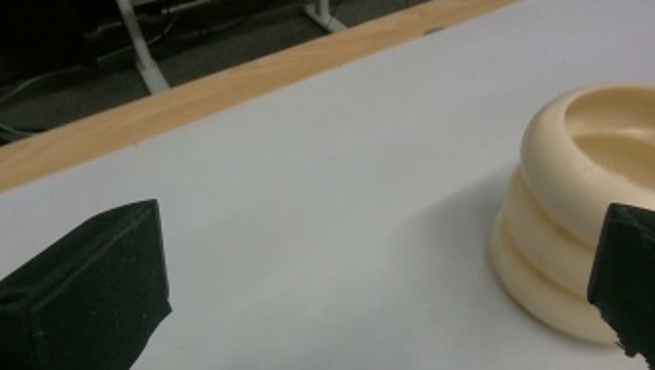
The actual distance between pixel column 409, row 20 and the holder @ column 610, row 180 is close to 42.0 centimetres.
The holder @ column 610, row 180 appears at a camera distance of 16.4 centimetres.
The distance between the lens and pixel column 409, row 20 is 53.4 centimetres.
